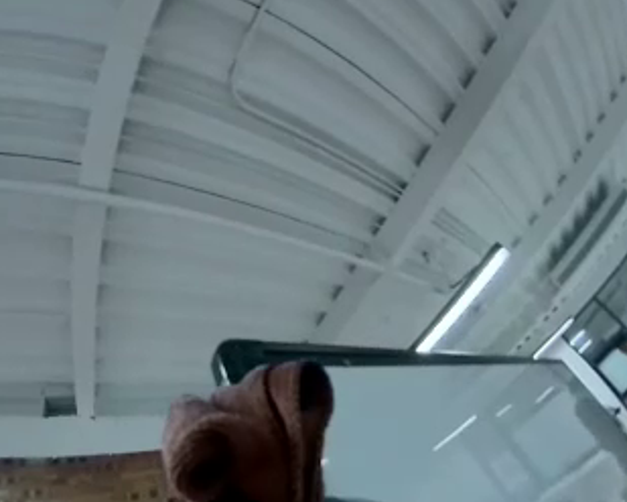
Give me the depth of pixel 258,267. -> 161cm
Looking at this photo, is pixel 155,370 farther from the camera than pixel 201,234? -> yes
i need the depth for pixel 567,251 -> 348cm
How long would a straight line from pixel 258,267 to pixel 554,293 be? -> 376cm
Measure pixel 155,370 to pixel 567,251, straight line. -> 466cm
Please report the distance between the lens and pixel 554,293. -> 339cm
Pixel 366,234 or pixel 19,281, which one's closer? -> pixel 19,281
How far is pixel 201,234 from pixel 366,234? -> 91cm
